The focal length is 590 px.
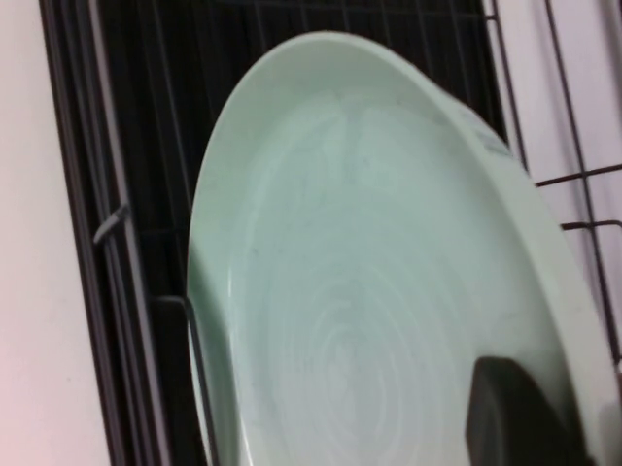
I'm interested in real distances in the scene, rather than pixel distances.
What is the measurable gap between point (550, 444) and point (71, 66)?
0.284 m

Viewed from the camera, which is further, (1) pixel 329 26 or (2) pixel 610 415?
(1) pixel 329 26

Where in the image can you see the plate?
(368,290)

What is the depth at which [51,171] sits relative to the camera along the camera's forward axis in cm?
30.4

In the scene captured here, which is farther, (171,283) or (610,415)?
(171,283)

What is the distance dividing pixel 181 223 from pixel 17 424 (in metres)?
0.125

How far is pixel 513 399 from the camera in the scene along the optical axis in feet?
0.318

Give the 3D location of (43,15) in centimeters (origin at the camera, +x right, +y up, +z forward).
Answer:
(-13.6, 11.8, 30.5)

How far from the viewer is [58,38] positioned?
0.969ft

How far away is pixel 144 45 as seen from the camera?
306 mm

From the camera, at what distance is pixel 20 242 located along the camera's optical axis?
29.5cm

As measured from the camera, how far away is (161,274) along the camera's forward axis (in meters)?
0.299

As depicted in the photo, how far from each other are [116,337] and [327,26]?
218 mm

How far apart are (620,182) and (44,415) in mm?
360

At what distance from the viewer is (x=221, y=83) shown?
32.3 cm

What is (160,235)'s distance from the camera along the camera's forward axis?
0.300 m

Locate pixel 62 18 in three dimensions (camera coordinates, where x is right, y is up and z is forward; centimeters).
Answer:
(-12.3, 11.3, 29.6)

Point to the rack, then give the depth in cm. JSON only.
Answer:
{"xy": [146, 147], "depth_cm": 30.1}
